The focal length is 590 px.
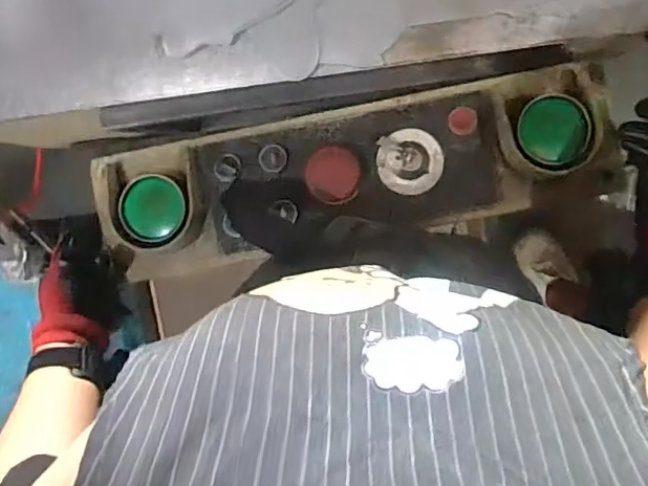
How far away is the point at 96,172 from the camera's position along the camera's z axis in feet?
2.072

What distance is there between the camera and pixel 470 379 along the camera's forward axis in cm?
27.1

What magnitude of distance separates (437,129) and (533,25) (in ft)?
0.464

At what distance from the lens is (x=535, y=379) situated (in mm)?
268

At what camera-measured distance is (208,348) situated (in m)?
0.293

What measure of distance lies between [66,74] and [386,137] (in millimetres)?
314

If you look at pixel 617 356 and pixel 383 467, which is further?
pixel 617 356

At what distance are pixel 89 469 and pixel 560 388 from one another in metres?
0.208

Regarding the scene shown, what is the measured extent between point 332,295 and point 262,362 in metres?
0.060

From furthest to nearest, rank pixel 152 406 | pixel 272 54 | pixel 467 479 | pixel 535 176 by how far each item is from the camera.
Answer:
pixel 535 176 → pixel 272 54 → pixel 152 406 → pixel 467 479

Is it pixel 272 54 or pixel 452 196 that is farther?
pixel 452 196

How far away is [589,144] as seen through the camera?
573 millimetres

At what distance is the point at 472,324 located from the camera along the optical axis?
0.969 ft

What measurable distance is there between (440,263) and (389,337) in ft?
1.216

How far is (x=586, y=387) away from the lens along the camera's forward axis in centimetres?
26.8

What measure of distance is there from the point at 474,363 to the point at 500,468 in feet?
0.162

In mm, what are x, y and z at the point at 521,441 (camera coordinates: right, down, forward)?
(84, 84, 249)

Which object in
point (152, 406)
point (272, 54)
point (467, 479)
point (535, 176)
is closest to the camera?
point (467, 479)

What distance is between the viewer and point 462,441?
0.828 feet

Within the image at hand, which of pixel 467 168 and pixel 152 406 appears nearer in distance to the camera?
pixel 152 406

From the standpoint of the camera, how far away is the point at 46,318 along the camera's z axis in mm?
559

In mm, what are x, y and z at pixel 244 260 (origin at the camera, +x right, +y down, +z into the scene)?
(-85, 19, 628)

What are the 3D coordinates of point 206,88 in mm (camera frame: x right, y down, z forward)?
(-110, -144, 546)
